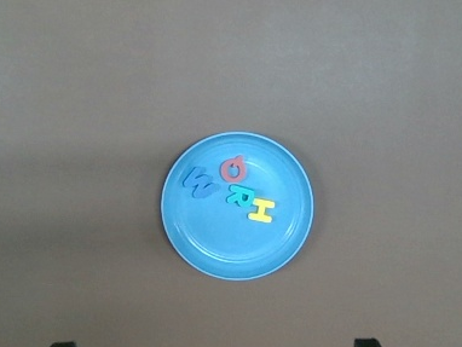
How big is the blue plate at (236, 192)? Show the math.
True size ≈ 19.6 cm
Edge pixels: (161, 206), (312, 206)
Size in pixels = 312 - 161 = 151 px
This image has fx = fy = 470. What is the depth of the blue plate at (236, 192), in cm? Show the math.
Distance from the camera = focal length * true size / size in pixels = 470 * 19.6 / 151 = 61.0 cm
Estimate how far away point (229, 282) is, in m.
0.645
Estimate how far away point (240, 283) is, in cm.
64.5
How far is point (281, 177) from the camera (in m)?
0.615
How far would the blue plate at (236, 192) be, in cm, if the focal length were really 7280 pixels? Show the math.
Distance from the camera = focal length * true size / size in pixels = 7280 * 19.6 / 151 = 945.0 cm
